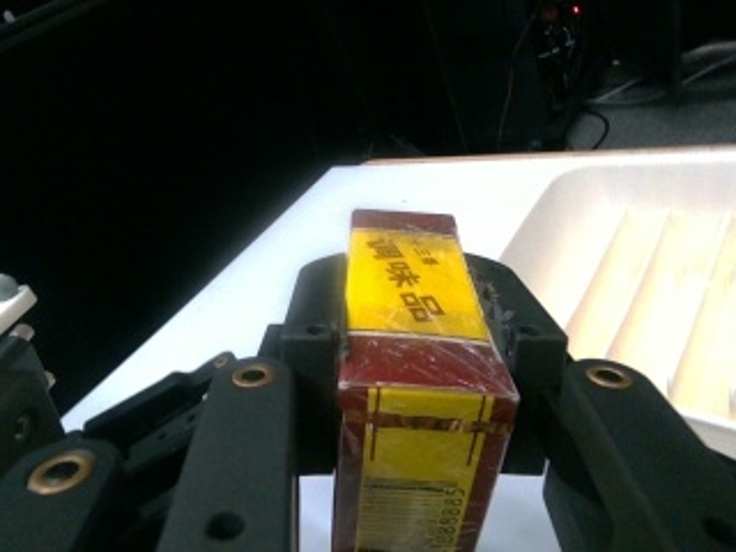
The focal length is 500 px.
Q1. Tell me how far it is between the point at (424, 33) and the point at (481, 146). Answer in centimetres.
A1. 45.3 centimetres

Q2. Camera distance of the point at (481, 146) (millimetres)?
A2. 1717 millimetres

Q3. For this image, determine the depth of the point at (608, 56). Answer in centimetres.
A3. 204.0 centimetres

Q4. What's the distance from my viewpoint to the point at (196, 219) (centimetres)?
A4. 125.1 centimetres

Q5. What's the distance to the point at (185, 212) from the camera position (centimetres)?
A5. 122.6 centimetres

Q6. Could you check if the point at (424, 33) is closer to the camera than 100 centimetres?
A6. no

